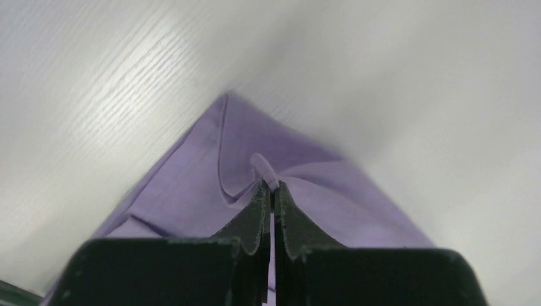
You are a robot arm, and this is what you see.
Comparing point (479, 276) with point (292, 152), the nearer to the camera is point (292, 152).
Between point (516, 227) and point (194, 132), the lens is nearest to point (194, 132).
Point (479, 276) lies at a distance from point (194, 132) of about 41.4 cm.
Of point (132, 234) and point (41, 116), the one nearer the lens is point (41, 116).
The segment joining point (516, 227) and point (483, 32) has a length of 26.1 cm.
